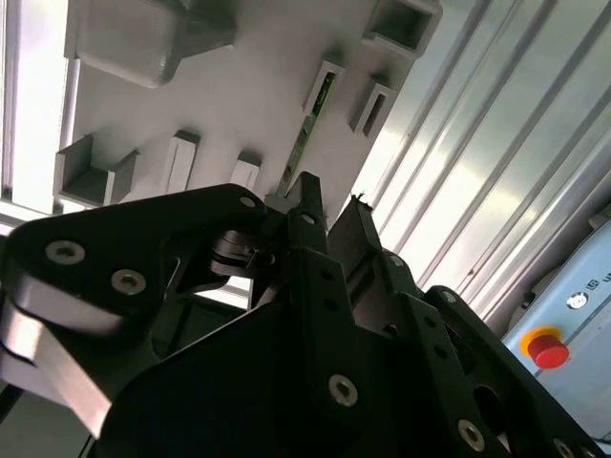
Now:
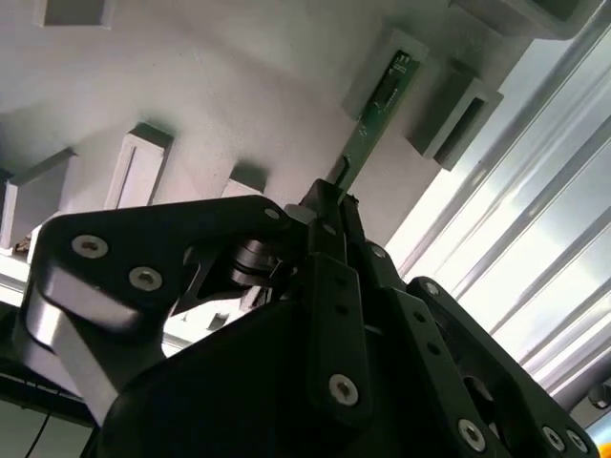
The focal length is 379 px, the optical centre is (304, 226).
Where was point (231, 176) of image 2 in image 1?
[238, 158]
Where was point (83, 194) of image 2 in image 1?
[145, 179]
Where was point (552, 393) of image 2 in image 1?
[496, 305]
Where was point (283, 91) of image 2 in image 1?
[265, 100]
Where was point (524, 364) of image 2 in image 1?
[470, 283]
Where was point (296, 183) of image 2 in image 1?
[281, 159]
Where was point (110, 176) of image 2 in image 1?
[162, 166]
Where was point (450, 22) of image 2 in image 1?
[363, 47]
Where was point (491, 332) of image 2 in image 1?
[439, 258]
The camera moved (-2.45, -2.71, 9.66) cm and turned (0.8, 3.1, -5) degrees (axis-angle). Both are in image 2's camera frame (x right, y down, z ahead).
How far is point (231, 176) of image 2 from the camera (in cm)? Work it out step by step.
In image 1: (238, 158)
Lens distortion: small
With the camera's turn undone = (238, 158) rotated by (-0.8, -3.1, 5) degrees = (223, 156)
Parallax in y = 156 - 176 = -20 px
Pixels from centre = 156 - 226 = -70 px
Depth = (focal length * move down - pixels from centre * move ahead) / parallax = (379 * (-2.71) - (-70) * 9.66) / (-20) = (-1027.09 - (-676.2)) / (-20) = -350.89 / (-20) = 17.5 cm
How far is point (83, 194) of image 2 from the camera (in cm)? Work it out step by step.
In image 1: (145, 179)
Lens distortion: small
With the camera's turn undone = (145, 179) rotated by (-0.8, -3.1, 5) degrees = (125, 168)
Parallax in x = 125 - 83 = 42 px
Pixels from centre = 125 - 304 = -179 px
Depth = (focal length * move right - pixels from centre * move ahead) / parallax = (379 * (-2.45) - (-179) * 9.66) / 42 = (-928.55 - (-1729.14)) / 42 = 800.59 / 42 = 19.1 cm
